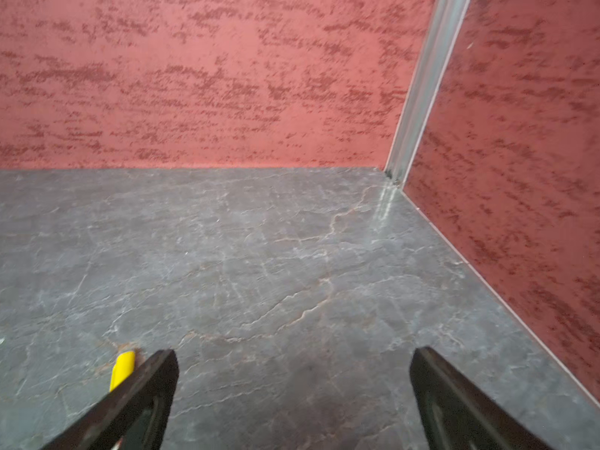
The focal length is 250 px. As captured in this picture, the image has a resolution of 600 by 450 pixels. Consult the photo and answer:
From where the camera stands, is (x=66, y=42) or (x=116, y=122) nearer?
(x=66, y=42)

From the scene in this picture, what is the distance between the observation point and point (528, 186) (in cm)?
30.6

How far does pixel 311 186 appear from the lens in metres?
0.418

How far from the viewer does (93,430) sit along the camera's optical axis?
5.9 centimetres

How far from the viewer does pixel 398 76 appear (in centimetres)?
44.1

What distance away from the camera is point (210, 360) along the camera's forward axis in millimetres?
196

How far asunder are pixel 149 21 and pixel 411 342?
0.479 meters

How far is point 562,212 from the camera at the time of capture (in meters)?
0.276

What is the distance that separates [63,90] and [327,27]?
403 millimetres

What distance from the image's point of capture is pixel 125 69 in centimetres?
35.6

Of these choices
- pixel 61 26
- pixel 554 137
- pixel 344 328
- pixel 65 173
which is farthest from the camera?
pixel 65 173

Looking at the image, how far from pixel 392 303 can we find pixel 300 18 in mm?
383

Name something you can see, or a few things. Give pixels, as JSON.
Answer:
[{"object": "yellow-capped pen", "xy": [123, 368]}]

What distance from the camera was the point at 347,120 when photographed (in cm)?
46.7

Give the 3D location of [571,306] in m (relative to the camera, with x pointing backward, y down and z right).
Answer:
(-0.272, 0.079, 0.279)

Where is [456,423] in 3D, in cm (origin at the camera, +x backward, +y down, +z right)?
(-7.4, 5.2, 4.4)

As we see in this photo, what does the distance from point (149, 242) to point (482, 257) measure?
1.441 feet

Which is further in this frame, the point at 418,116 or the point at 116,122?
the point at 418,116
